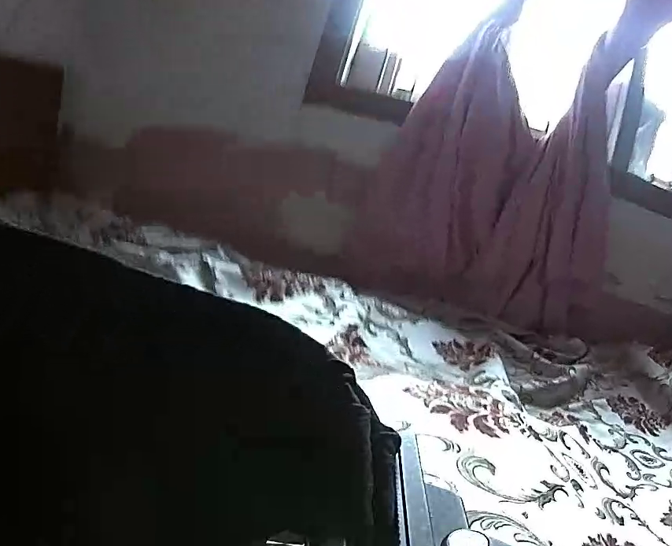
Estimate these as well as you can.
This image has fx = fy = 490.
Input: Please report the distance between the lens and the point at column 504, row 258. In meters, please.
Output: 1.208 meters
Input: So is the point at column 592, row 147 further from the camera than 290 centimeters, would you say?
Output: no
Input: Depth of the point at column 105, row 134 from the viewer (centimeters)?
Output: 150.5 centimeters
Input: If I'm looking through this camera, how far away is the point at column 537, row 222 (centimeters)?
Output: 118.4 centimeters
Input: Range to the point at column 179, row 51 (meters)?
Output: 1.427 meters
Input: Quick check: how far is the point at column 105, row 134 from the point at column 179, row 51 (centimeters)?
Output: 37.4 centimeters
